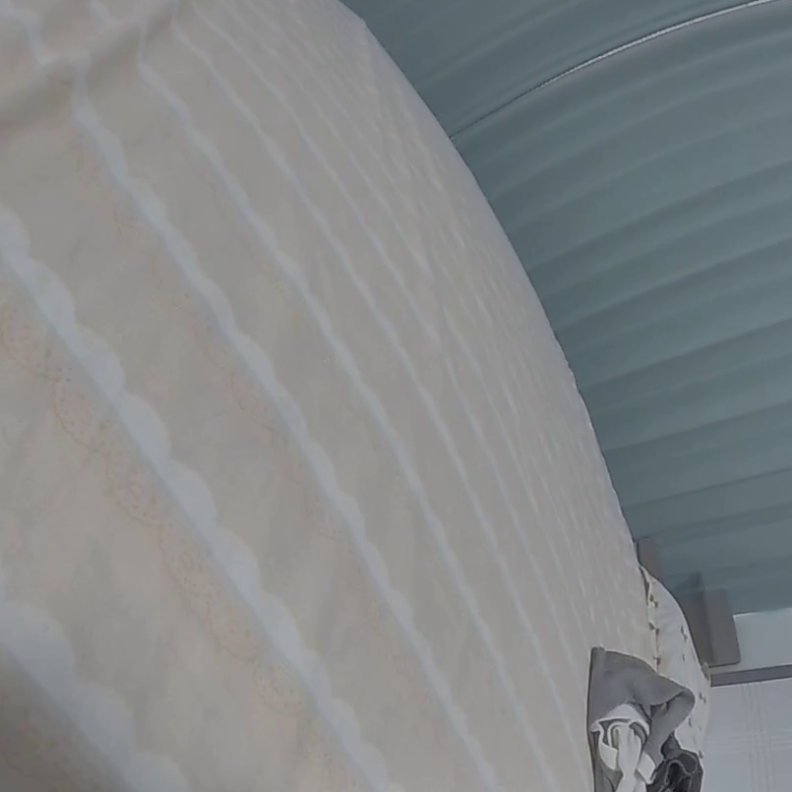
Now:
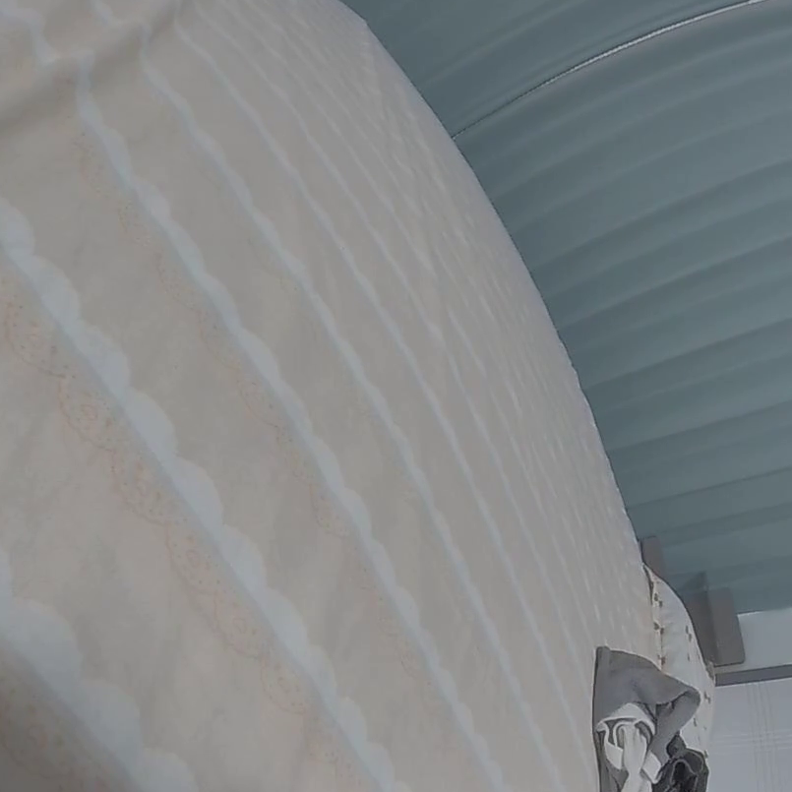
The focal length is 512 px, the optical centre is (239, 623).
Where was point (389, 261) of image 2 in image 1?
[385, 262]
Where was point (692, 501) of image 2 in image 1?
[687, 502]
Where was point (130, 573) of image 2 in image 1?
[123, 576]
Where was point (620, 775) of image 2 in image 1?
[614, 776]
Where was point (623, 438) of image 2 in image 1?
[619, 439]
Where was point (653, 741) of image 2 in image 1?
[648, 741]
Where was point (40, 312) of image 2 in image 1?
[35, 315]
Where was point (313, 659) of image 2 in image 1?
[306, 661]
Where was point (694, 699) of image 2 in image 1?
[688, 699]
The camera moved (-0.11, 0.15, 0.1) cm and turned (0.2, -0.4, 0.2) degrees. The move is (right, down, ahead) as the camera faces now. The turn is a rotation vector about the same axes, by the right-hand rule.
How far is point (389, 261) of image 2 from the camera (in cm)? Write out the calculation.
Match in image 1: (385, 262)
Lens distortion: too large to triangulate
Depth by eye ≈ 32.9 cm
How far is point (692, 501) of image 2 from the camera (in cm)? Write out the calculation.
Match in image 1: (687, 502)
Lens distortion: too large to triangulate
Depth by eye ≈ 124.0 cm
